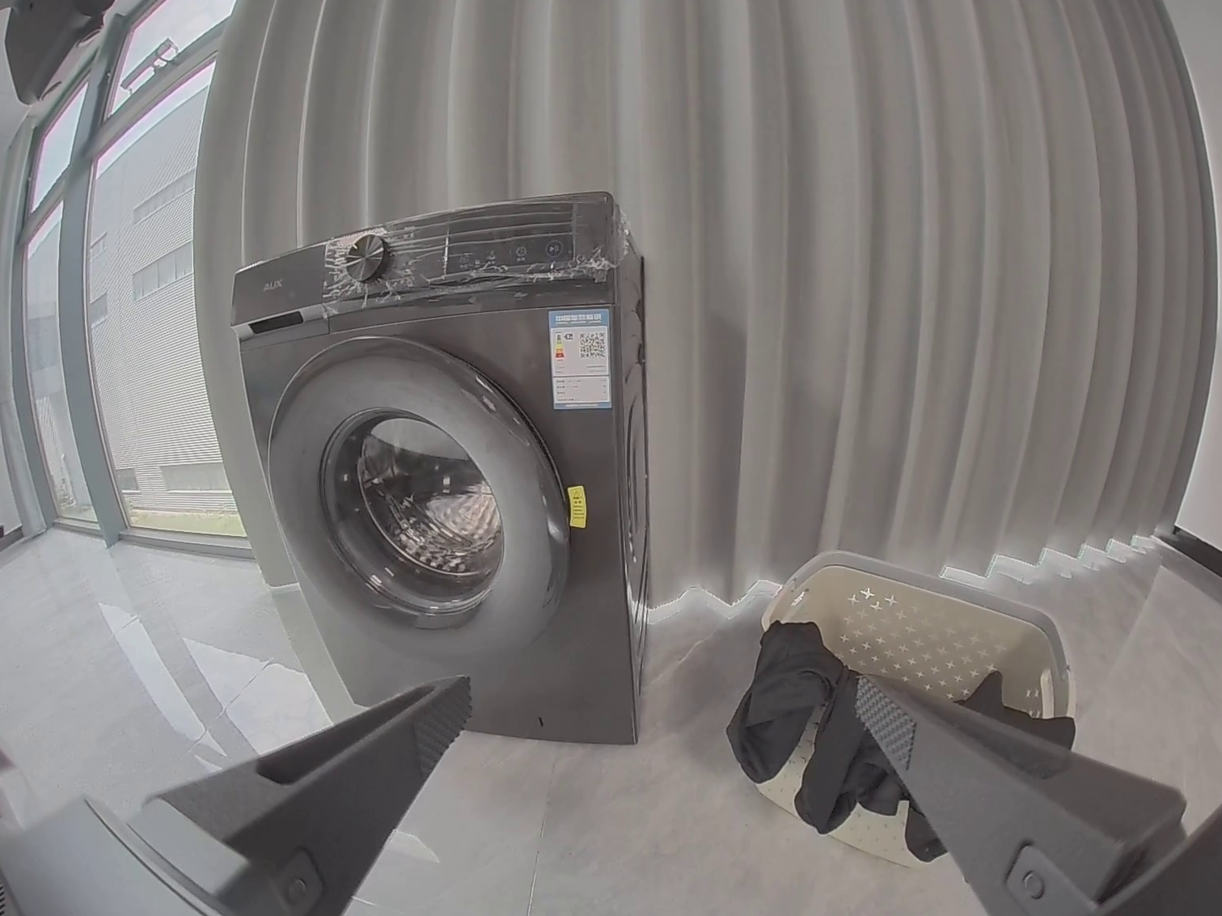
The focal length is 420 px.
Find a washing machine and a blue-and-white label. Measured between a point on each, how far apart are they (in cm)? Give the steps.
Washing machine: at (445, 377), depth ~ 42.1 cm
Blue-and-white label: at (579, 334), depth ~ 44.1 cm
Gap in the image plane ~ 15.3 cm
Depth gap = 44.1 - 42.1 = 2.0 cm
Straight-line distance = sqrt(gap in the image plane**2 + depth gap**2) = sqrt(15.3**2 + 2.0**2) = 15.4 cm
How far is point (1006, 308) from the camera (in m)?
0.854
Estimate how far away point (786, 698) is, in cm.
39.7
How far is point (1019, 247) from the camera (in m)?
0.794
